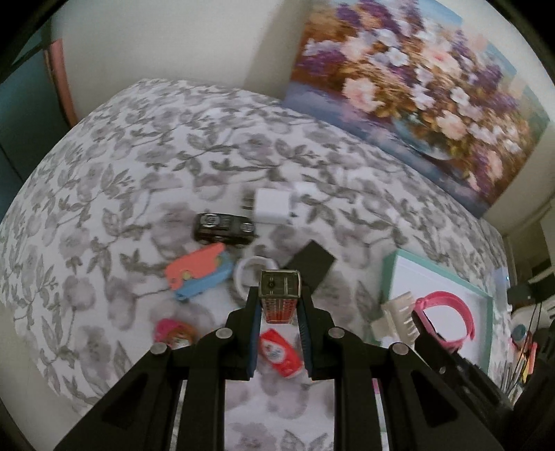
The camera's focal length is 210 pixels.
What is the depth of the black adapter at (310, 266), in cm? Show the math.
Real span ≈ 4.0 cm
Edges: (296, 253), (324, 278)
Apparent span = √((324 − 296)² + (278 − 253)²) = 38 px
Distance = focal length × real span / apparent span = 210 × 4.0 / 38 = 22.1 cm
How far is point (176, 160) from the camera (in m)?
0.292
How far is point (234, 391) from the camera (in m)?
0.172
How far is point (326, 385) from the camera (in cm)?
18.7
